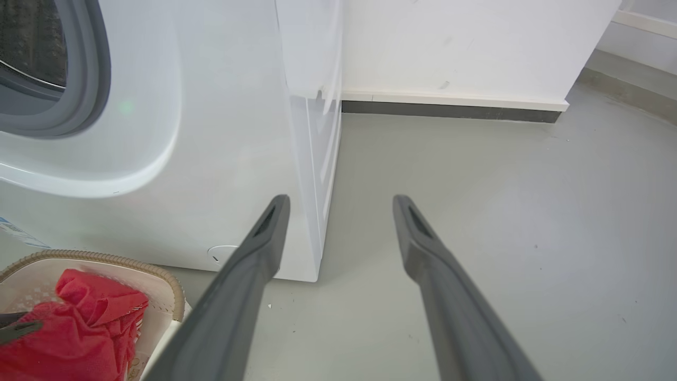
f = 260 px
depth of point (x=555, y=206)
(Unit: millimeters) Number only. 591
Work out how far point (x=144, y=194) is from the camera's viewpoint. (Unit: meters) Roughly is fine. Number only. 0.30
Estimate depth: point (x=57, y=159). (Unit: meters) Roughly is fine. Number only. 0.31
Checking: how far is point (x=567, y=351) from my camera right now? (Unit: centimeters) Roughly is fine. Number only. 39
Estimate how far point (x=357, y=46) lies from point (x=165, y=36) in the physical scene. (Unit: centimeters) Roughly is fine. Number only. 65
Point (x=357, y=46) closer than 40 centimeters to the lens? No
